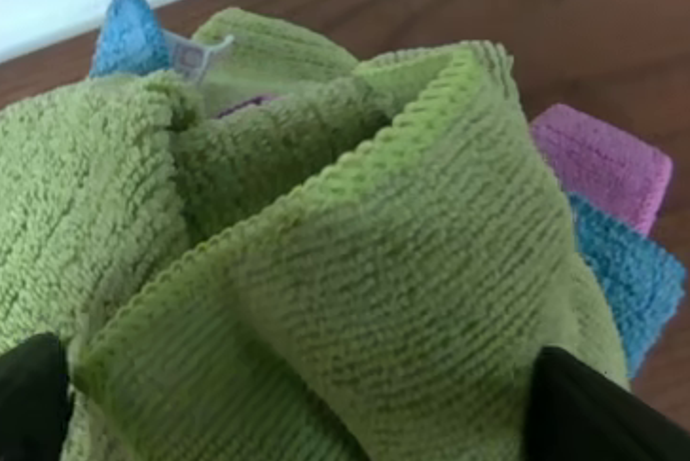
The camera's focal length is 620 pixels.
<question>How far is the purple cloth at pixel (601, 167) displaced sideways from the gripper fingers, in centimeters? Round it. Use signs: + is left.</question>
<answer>-9</answer>
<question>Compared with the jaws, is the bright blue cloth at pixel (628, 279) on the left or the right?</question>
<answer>right</answer>
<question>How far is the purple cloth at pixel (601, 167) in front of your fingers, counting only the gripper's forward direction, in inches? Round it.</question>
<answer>4</answer>
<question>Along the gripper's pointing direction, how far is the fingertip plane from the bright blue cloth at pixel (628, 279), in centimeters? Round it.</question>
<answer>4</answer>
